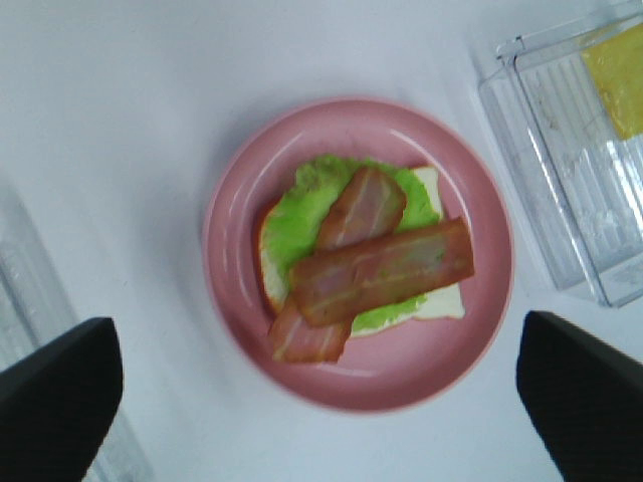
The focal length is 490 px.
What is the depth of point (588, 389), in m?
0.10
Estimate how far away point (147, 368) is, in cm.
31.4
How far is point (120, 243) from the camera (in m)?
0.31
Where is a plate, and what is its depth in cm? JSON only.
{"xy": [403, 366], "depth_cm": 34.3}
